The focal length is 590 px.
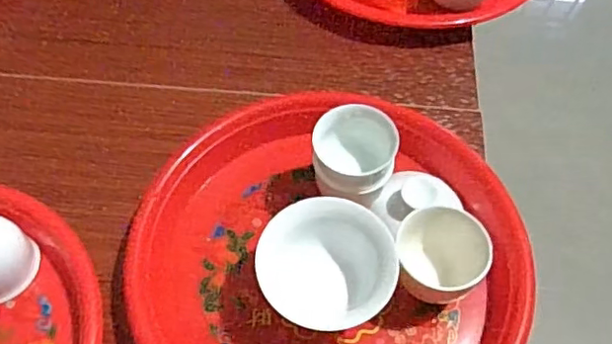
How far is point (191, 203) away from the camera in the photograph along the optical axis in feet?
1.390

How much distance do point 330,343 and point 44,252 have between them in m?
0.205

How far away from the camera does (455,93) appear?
49.0cm

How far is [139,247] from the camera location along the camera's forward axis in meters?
0.381

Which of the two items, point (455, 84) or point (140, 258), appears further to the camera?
point (455, 84)

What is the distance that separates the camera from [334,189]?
0.391 metres

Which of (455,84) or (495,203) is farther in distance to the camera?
(455,84)

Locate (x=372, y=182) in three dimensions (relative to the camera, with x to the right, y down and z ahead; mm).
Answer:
(44, 7, 387)

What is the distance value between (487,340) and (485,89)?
1111mm

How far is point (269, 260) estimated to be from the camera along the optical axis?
14.03 inches

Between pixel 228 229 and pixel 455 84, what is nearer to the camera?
pixel 228 229

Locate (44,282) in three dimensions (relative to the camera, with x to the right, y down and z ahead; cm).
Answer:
(-17.5, 7.4, 39.4)

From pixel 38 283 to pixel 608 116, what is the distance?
122.1 centimetres

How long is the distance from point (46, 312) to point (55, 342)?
0.022 m

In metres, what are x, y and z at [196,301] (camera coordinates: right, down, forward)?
(-0.072, 0.085, 0.388)

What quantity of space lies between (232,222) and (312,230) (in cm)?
6.8

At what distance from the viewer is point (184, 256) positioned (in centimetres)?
40.3

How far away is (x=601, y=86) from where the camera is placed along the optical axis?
1.322 meters

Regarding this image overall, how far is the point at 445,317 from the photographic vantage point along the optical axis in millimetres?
384

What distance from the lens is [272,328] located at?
382mm
